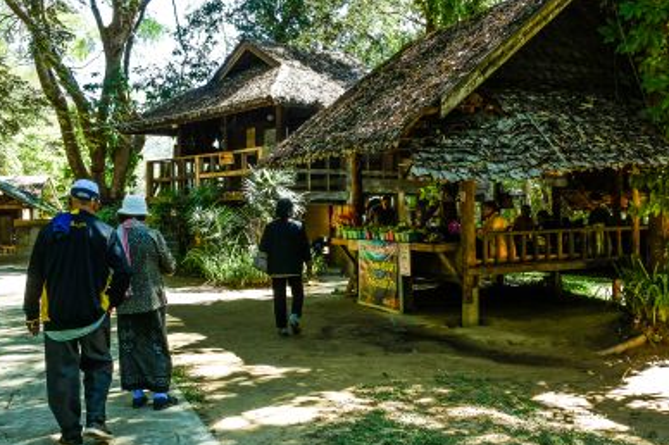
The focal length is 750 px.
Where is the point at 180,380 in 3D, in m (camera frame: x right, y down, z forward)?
(-1.49, 1.53, 7.41)

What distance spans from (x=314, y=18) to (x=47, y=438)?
22.7 metres

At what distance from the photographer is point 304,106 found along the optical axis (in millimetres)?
19384

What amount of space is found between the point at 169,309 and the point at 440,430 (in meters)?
7.73

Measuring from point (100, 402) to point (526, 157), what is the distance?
6128 mm

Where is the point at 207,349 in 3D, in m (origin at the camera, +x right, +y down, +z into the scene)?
(-1.51, 1.51, 9.10)

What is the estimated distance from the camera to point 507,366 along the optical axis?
8425 millimetres

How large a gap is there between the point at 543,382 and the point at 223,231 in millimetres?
11347

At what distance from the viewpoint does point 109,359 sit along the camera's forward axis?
5.44 meters

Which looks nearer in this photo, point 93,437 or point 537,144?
point 93,437

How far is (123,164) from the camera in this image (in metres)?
24.1

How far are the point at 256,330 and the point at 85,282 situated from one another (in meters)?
5.34

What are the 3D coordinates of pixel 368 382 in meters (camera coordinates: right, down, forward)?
(0.33, 1.55, 7.36)

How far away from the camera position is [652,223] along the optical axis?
10074mm

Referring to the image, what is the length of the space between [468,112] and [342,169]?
9.78m

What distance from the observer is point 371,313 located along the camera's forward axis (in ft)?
38.2

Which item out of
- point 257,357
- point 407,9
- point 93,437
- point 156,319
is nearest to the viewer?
point 93,437

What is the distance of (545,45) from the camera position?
11.4m

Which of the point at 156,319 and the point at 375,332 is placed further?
the point at 375,332

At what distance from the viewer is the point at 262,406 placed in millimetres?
6370

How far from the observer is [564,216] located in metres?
13.1

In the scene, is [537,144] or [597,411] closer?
[597,411]

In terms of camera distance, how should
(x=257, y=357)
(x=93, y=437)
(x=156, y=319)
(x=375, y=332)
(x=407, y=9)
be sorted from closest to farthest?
(x=93, y=437), (x=156, y=319), (x=257, y=357), (x=375, y=332), (x=407, y=9)
